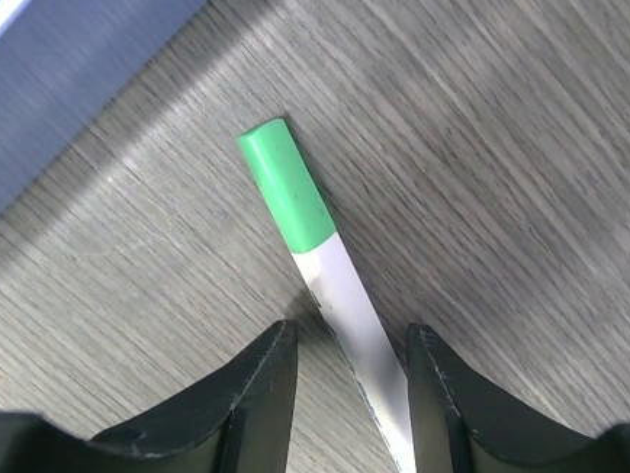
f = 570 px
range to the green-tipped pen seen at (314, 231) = 5.3 in.
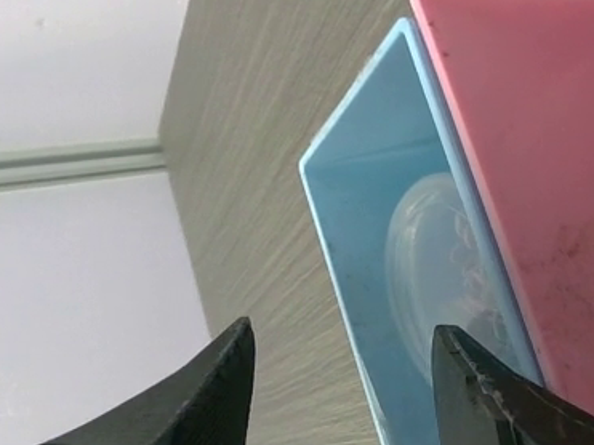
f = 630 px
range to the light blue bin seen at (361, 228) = 7.2 in.
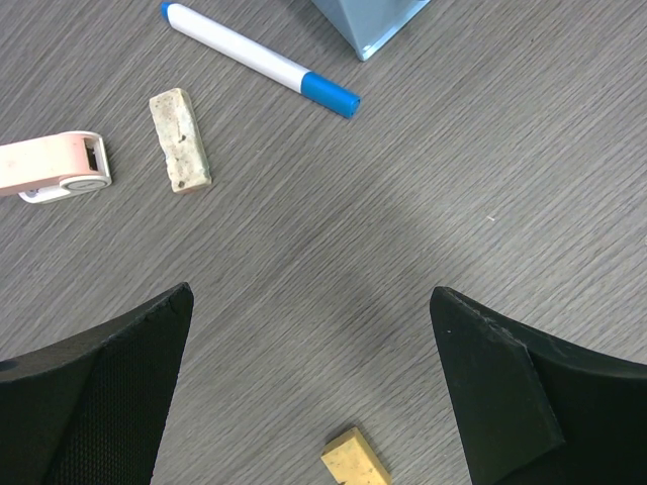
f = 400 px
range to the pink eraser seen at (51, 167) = 7.9 in.
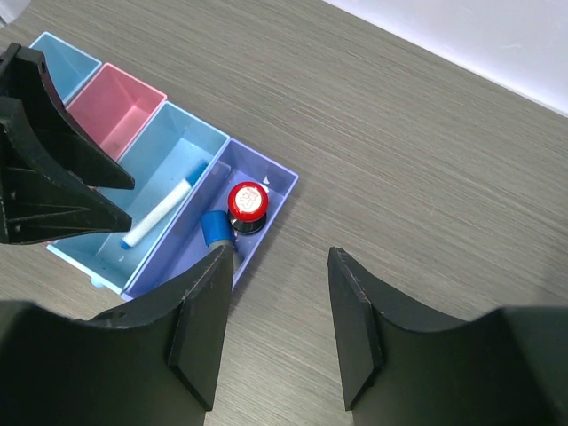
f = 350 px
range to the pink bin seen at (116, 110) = 15.0 in.
